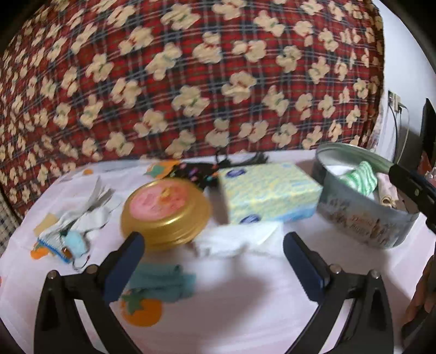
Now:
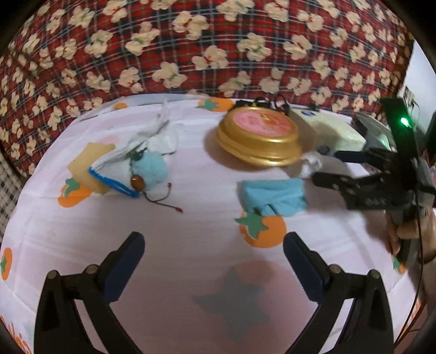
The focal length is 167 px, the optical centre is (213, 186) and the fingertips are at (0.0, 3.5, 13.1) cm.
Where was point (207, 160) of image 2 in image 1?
[121, 237]
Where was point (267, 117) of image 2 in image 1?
[168, 191]
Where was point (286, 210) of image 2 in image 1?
[165, 296]
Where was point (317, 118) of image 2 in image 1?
[243, 179]
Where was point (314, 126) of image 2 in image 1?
[230, 192]
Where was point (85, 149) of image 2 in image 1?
[46, 217]
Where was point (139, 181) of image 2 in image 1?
[68, 252]
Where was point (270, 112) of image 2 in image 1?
[178, 183]
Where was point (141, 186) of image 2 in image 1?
[70, 256]
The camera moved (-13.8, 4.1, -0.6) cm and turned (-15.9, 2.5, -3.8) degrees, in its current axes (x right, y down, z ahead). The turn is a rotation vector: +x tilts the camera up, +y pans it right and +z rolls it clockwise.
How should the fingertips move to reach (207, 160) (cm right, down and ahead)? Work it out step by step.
Match in image 1: (121, 237)
Lens distortion: too large to triangulate
Depth ~ 22.0 cm
Right of the camera = (x - centre x) * depth / focal length = (207 - 213) * 22.0 / 167 = -0.8 cm
Down from the camera = (y - centre y) * depth / focal length = (160 - 186) * 22.0 / 167 = -3.4 cm
Offset = (right, down, depth) - fingertips = (-0.8, -3.4, 22.0) - (0.0, 3.5, 13.1) = (-0.8, -6.9, 8.9) cm
Would closing now pinch that exact spot? no
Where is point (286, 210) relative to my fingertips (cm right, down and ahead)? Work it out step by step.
Match in image 1: (165, 296)
Lens distortion: too large to triangulate
Depth ~ 16.4 cm
Right of the camera ~ 7.8 cm
Down from the camera ~ 2.6 cm
Offset = (right, down, depth) - fingertips = (7.8, 2.6, 16.4) - (0.0, 3.5, 13.1) = (7.8, -0.9, 3.3) cm
Would closing now pinch that exact spot? no
